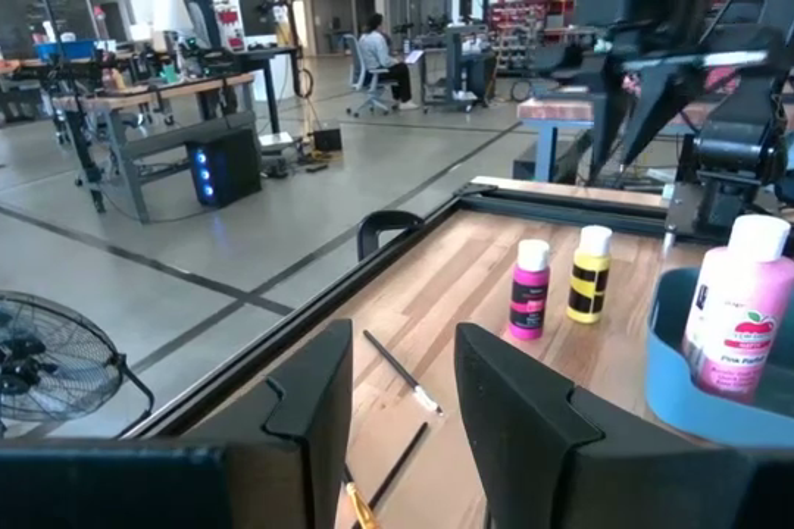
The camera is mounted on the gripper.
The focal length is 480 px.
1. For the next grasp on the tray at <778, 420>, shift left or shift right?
right
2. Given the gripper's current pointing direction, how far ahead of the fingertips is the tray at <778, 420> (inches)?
6.2 inches
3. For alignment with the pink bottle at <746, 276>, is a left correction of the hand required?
no
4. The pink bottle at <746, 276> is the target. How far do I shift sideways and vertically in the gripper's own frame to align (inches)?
right by 9.2 inches, down by 2.0 inches
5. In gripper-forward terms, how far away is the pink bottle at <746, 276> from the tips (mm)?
184 millimeters
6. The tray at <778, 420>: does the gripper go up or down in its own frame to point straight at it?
down
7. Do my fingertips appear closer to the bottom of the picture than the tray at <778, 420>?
no
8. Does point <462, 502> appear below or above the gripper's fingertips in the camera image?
below
